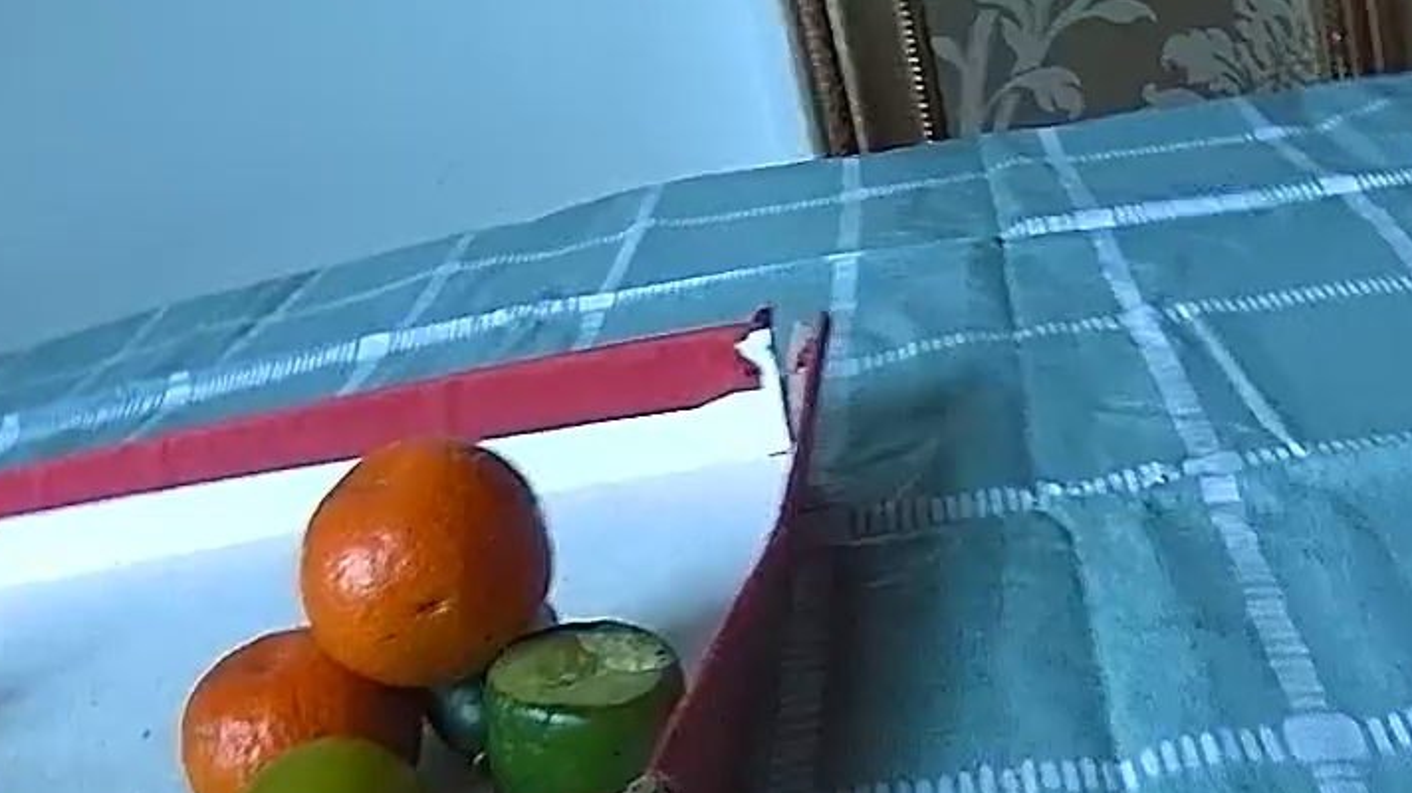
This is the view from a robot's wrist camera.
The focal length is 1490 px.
Input: Let's figure out how wide the large orange at 431,540 is.
a: 0.043 meters
b: 0.028 meters
Output: a
